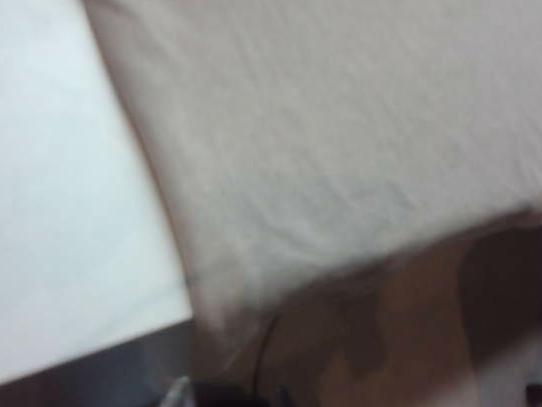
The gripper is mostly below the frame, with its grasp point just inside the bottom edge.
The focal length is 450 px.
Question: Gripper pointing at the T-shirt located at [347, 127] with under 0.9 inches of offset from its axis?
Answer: nope

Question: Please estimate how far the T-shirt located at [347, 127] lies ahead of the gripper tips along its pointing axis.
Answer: 6.0 inches

